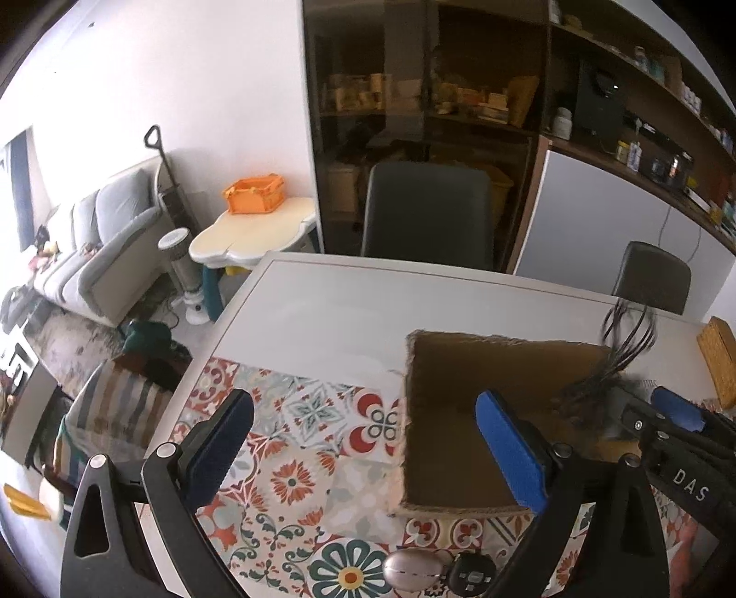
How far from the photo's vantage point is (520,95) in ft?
2.177

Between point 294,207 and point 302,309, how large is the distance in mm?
1048

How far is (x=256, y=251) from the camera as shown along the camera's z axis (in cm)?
107.1

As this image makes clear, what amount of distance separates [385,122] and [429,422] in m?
0.992

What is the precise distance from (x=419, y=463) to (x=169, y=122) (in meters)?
2.083

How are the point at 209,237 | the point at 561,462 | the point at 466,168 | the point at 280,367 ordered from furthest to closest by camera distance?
the point at 209,237 > the point at 466,168 > the point at 280,367 > the point at 561,462

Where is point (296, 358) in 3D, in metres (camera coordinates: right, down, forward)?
(-0.102, 0.068, 0.407)

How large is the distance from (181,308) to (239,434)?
1819 millimetres

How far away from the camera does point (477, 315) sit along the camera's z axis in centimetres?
46.0

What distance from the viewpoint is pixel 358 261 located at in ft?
1.871

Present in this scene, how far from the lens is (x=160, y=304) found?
155.5cm

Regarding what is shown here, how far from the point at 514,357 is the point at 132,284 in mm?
1950

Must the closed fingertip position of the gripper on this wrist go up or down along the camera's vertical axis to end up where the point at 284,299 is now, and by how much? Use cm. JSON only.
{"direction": "up", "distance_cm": 5.9}

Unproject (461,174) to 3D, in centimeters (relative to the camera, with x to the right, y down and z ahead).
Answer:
(27.9, -40.0, 71.6)

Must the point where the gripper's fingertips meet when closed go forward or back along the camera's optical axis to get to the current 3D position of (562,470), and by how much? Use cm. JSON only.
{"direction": "back", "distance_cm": 7.5}

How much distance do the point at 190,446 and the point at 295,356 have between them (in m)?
0.348

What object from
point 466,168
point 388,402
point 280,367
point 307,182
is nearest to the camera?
point 388,402

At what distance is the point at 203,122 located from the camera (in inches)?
45.87

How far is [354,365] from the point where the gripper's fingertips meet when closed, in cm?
27.1

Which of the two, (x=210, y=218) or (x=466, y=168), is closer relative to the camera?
(x=466, y=168)

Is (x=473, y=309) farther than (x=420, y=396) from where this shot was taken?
Yes

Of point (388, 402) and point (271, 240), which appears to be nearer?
point (388, 402)

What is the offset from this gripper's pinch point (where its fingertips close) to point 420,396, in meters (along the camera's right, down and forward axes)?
(0.064, 0.061, 0.180)

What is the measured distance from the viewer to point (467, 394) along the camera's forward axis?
0.296 metres

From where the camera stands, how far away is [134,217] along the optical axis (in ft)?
4.380

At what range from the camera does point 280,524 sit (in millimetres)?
242

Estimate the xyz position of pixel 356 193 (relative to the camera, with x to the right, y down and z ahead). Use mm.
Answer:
(-35, -493, 1102)
